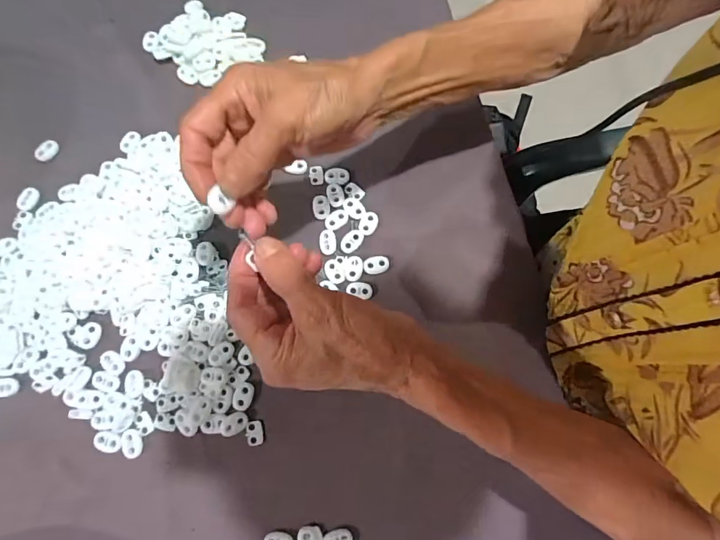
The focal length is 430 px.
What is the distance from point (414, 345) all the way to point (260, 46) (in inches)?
13.91

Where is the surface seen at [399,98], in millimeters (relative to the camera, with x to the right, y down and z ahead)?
(25, -108, 274)

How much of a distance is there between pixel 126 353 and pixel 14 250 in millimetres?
138

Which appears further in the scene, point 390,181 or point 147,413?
point 390,181

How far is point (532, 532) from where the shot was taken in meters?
0.332

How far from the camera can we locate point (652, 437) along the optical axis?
255 mm

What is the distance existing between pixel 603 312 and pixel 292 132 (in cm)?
24.3

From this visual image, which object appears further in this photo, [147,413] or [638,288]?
[147,413]

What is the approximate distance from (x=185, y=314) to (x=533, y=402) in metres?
0.273

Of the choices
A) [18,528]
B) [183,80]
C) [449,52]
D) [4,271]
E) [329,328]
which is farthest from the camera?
[183,80]

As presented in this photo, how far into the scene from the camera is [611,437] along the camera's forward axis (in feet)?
0.861

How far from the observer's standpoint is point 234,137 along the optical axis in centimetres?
25.7

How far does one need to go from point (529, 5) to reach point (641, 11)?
0.074 metres

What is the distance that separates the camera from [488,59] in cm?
28.9

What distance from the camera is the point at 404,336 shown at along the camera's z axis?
9.16 inches

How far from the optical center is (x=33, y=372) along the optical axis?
355 mm

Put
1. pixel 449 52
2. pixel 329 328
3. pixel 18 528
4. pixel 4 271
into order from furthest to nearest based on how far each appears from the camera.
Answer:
1. pixel 4 271
2. pixel 18 528
3. pixel 449 52
4. pixel 329 328

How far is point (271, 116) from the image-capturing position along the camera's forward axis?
22.9cm

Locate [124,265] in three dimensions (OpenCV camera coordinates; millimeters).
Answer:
(-197, -4, 364)

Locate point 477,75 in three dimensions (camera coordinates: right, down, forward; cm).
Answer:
(8.0, -13.2, 29.4)

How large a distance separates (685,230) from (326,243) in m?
0.254

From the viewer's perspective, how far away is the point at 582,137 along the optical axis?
0.425 metres
